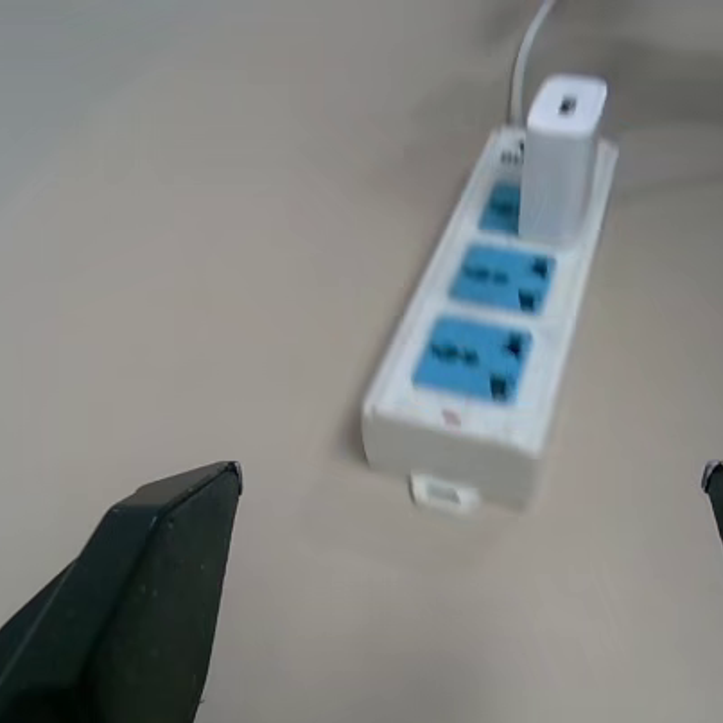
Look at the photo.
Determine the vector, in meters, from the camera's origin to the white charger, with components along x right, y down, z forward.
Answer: (0.054, -0.105, 0.234)
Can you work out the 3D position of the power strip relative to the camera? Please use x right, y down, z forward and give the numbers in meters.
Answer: (0.019, -0.015, 0.221)
